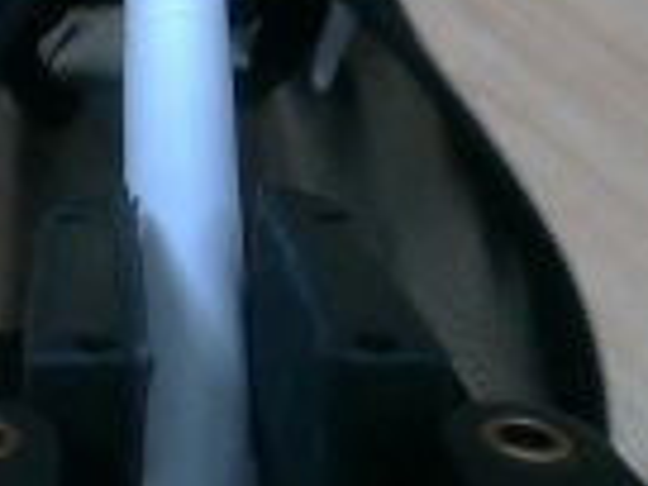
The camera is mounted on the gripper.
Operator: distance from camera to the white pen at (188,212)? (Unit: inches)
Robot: 4.4 in
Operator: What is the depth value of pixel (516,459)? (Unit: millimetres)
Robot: 74 mm
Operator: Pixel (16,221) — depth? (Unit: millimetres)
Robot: 197 mm
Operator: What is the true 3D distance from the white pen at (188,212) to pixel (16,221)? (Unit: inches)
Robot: 3.8 in
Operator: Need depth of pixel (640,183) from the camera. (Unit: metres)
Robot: 0.231 m
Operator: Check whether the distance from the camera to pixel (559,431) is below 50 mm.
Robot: Nope
